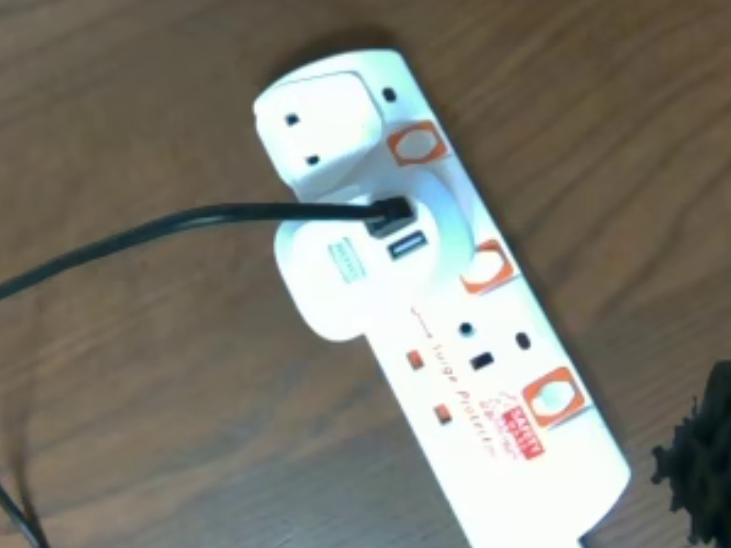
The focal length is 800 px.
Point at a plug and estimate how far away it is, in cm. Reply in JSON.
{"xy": [363, 270], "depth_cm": 28.5}
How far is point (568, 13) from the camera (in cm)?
34.6
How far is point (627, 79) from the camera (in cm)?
33.7
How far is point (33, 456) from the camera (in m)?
0.352
